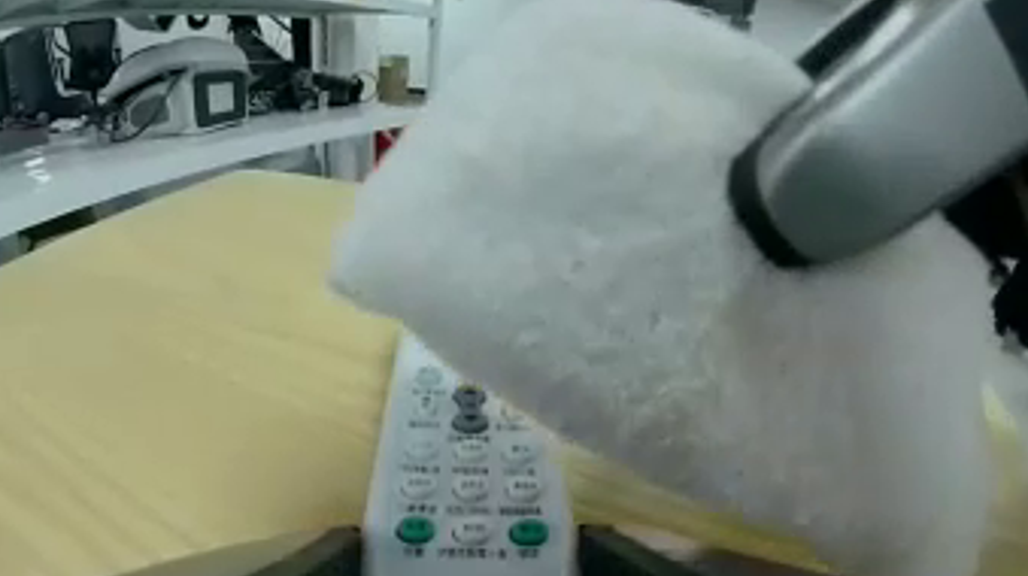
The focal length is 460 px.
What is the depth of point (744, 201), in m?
0.063
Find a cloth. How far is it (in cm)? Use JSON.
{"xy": [550, 228], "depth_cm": 6.8}
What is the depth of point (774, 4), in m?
4.127
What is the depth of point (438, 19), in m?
1.592
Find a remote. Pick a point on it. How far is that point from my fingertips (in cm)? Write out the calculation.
Where the fingertips would meet: at (493, 519), depth: about 11.0 cm
Remote: at (468, 519), depth: about 9.4 cm
Forward = object depth - fingertip depth = 9.4 - 11.0 = -1.6 cm
Right of the fingertips: about -0.7 cm
Down from the fingertips: about -0.7 cm
Straight-line distance = sqrt(forward^2 + right^2 + down^2) = sqrt((-1.6)^2 + (-0.7)^2 + (-0.7)^2) = 1.9 cm
